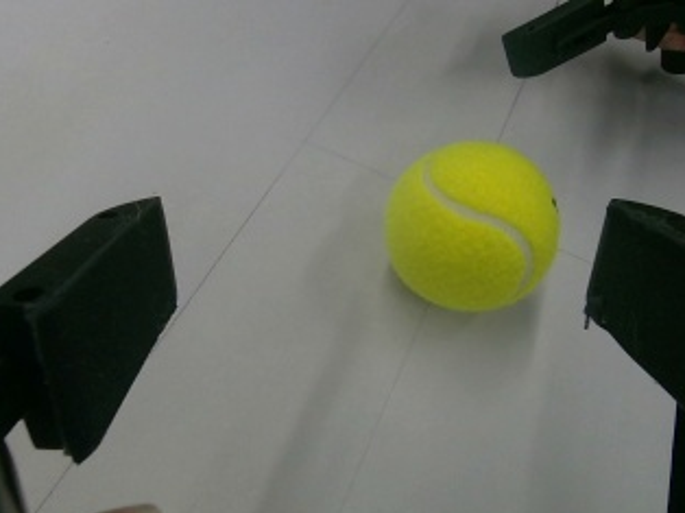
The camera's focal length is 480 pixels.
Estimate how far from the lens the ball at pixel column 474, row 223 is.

The camera is 16 centimeters from the ball at pixel column 474, row 223.

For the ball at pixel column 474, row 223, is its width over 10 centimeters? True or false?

False.

